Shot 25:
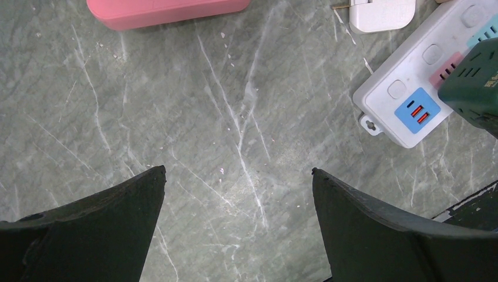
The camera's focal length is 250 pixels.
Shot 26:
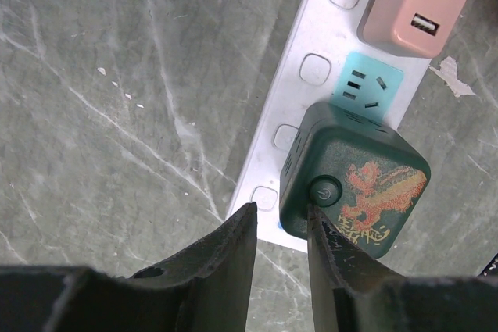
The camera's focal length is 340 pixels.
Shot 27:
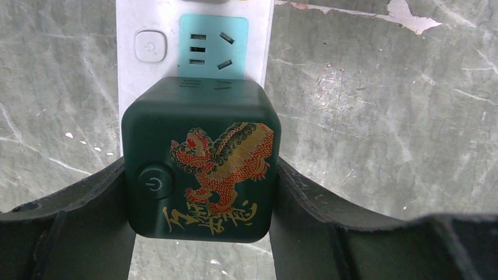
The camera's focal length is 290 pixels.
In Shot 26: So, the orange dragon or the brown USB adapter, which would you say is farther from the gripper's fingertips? The brown USB adapter
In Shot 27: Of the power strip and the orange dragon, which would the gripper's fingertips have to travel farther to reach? The power strip
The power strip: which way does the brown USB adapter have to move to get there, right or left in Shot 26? Left
